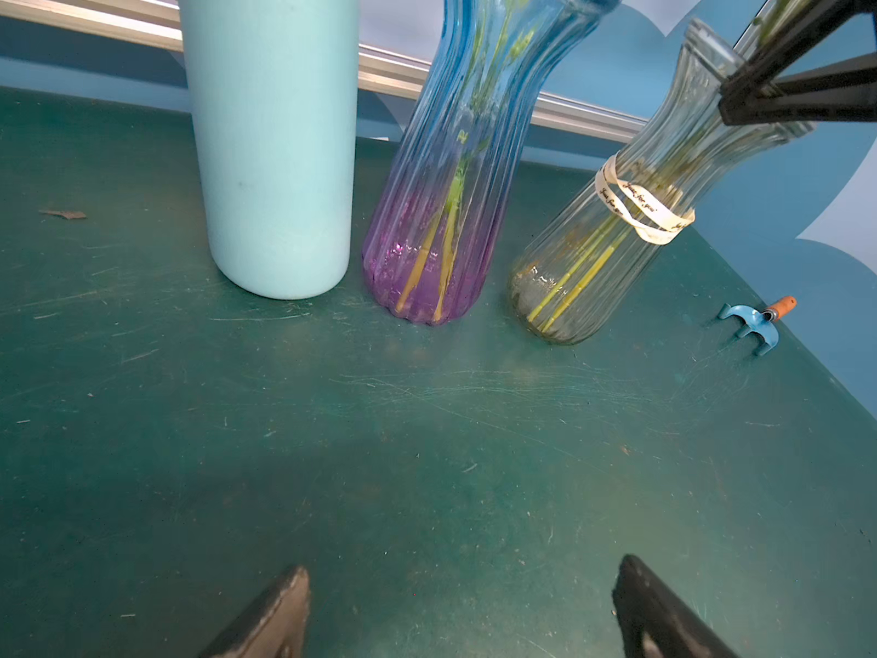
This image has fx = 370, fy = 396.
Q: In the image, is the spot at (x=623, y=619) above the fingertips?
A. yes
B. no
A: B. no
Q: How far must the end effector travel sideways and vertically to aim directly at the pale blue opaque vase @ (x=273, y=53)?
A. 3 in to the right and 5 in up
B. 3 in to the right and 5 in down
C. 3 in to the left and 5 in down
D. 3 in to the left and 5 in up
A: D. 3 in to the left and 5 in up
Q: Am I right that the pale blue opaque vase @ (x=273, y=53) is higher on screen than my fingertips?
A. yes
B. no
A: A. yes
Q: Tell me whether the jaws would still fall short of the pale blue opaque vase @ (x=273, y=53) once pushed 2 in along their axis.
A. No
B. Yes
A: B. Yes
